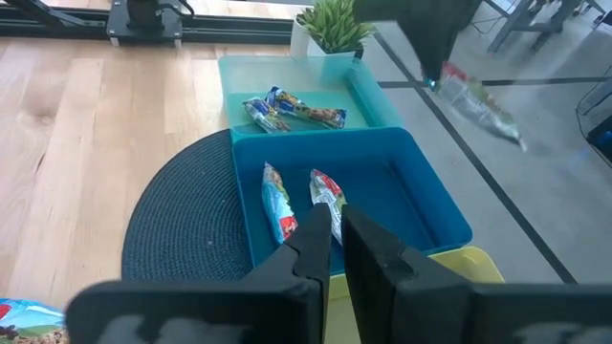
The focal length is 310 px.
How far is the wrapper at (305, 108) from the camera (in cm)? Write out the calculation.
Physical size ≈ 13.8 cm
Edges: (267, 96), (344, 122)
Size in pixels = sqrt((344 - 267)^2 + (122 - 96)^2) = 81 px
Depth = focal length * physical size / size in pixels = 310 * 13.8 / 81 = 52.8 cm
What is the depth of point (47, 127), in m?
0.430
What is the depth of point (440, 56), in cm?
30.7
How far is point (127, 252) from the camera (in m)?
0.342
